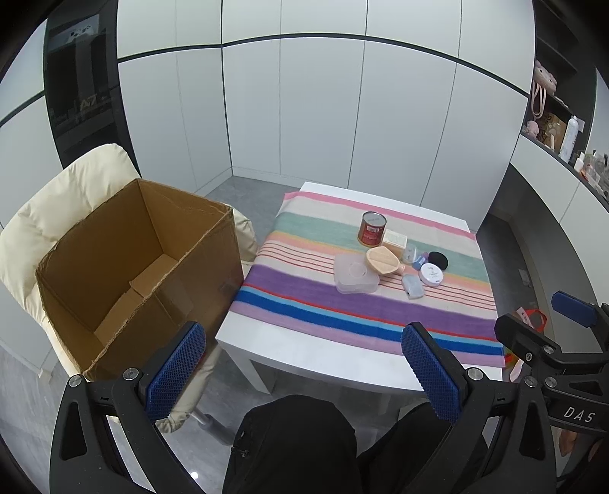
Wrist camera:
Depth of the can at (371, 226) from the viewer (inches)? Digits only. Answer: 18.9
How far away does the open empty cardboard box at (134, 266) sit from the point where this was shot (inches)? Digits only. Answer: 17.5
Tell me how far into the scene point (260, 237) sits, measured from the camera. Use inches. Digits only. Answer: 47.9
